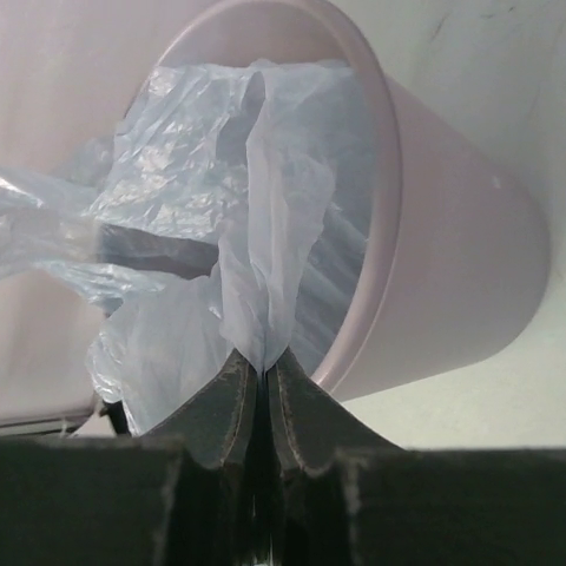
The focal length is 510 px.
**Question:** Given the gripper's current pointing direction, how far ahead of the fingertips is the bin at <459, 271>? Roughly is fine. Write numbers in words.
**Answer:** nine centimetres

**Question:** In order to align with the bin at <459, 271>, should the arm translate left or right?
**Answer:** right

